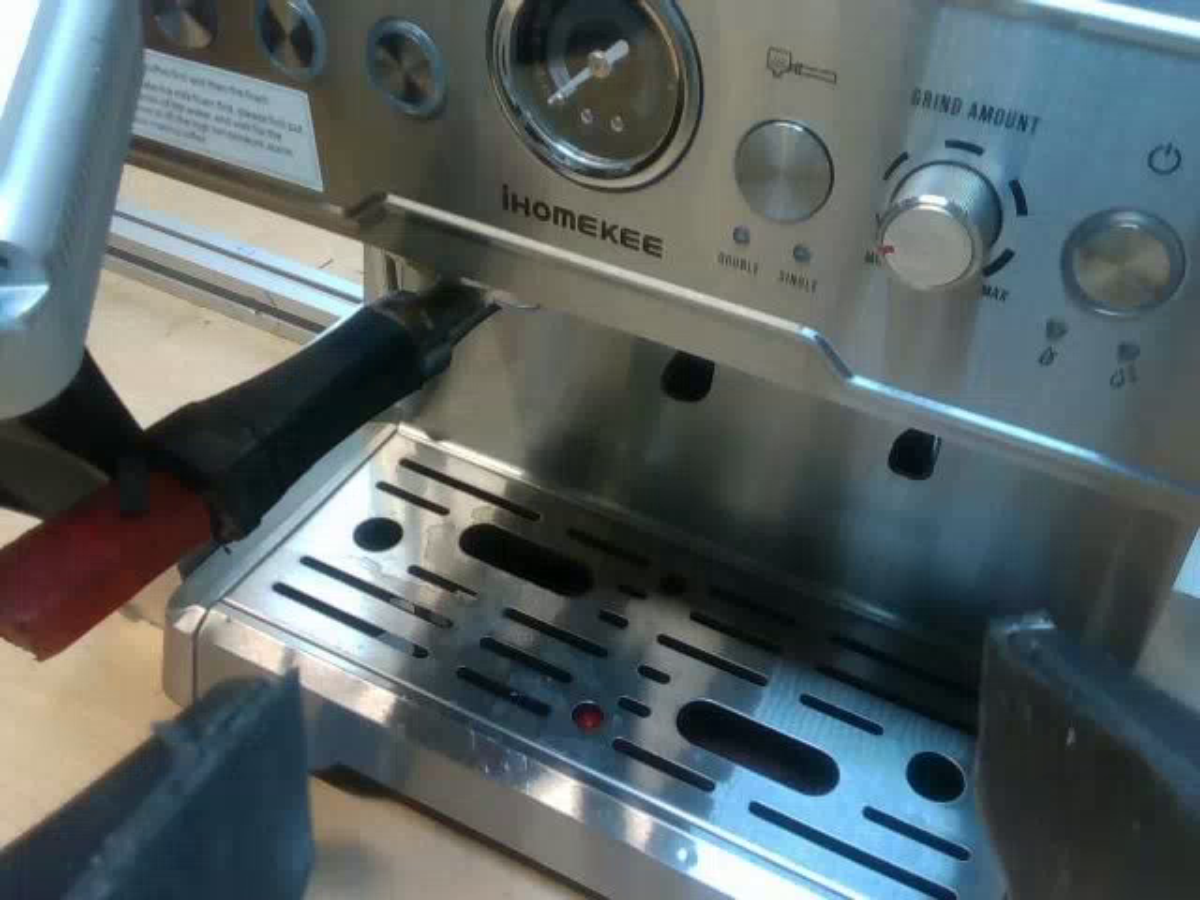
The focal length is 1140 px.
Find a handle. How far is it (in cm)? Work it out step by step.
Position in the image: (81, 563)
Opposite edges: (62, 515), (126, 601)
Size in the image = √((126 - 62)² + (601 - 515)²) = 107 px
Real size ≈ 2.3 cm
Distance from the camera = focal length · real size / size in the image = 1140 · 2.3 / 107 = 24.5 cm
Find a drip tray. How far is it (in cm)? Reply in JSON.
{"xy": [647, 717], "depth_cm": 38.7}
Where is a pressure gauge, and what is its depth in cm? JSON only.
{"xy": [597, 75], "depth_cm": 22.7}
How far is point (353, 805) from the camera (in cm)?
42.1
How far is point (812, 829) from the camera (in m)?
0.359
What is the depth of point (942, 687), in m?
0.405
